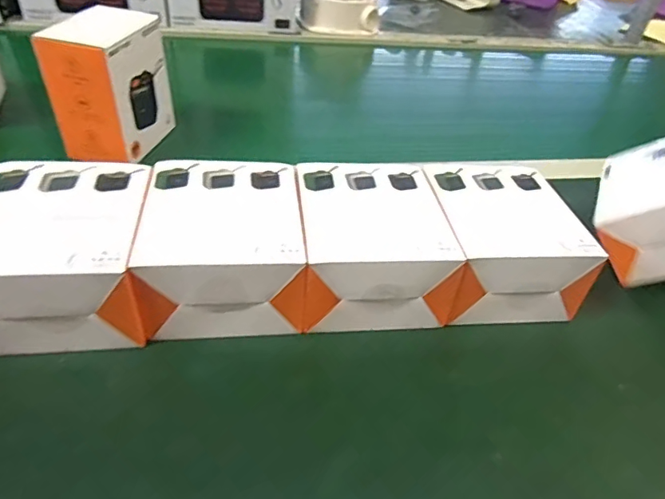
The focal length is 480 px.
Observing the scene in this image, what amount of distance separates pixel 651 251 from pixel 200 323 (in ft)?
1.082

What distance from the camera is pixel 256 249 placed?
11.19 inches

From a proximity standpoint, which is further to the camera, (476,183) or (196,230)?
(476,183)

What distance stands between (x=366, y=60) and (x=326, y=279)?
0.652 meters

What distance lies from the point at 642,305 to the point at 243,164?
32.6cm

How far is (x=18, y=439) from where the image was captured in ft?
0.821

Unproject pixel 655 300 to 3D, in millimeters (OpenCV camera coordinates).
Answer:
(257, 41, 375)

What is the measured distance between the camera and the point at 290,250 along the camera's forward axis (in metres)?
0.288

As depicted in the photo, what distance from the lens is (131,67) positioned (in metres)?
0.440

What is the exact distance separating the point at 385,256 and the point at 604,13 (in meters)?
1.159

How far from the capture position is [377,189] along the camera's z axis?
0.346 meters

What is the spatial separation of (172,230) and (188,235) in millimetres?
11

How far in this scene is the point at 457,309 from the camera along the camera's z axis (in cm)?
32.5

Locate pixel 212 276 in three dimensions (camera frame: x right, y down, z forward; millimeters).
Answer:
(-68, 16, 277)

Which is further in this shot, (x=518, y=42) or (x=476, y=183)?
(x=518, y=42)

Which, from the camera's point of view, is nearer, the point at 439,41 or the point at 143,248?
the point at 143,248

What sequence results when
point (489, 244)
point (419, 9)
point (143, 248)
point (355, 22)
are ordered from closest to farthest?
1. point (143, 248)
2. point (489, 244)
3. point (355, 22)
4. point (419, 9)

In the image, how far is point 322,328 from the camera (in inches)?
12.67

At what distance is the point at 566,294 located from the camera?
0.330 m

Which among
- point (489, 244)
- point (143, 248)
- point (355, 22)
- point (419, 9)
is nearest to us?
point (143, 248)

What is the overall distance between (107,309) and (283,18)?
0.634 metres

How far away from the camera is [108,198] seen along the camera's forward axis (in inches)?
12.14

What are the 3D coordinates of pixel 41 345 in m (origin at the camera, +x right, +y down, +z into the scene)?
(-0.170, 0.057, 0.288)
